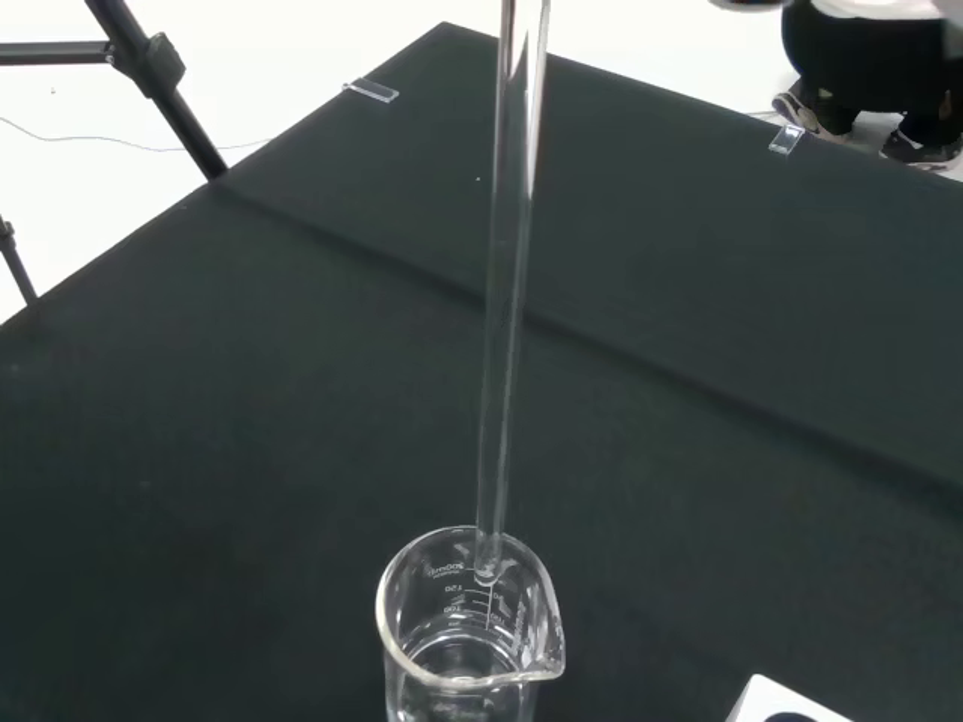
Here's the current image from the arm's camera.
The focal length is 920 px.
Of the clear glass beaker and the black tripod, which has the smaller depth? the clear glass beaker
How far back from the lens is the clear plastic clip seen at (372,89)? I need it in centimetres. 80.5 cm
